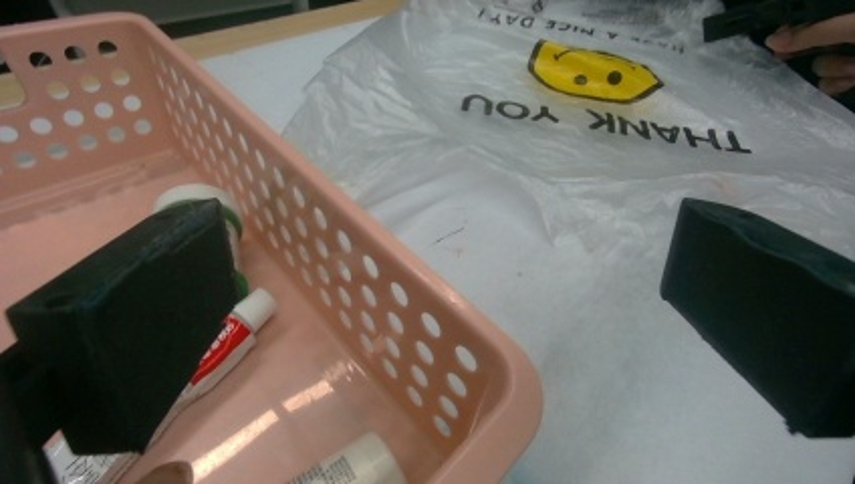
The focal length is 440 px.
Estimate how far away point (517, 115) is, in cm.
34.5
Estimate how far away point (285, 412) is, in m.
0.179
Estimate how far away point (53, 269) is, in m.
0.216
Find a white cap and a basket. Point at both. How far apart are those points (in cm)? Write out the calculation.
White cap: pixel (253, 309), depth ~ 19.0 cm
Basket: pixel (382, 357), depth ~ 17.5 cm
Offset across the image ~ 6.0 cm
Depth offset = 19.0 - 17.5 = 1.5 cm
Total distance = sqrt(offset across the image**2 + depth offset**2) = sqrt(6.0**2 + 1.5**2) = 6.2 cm
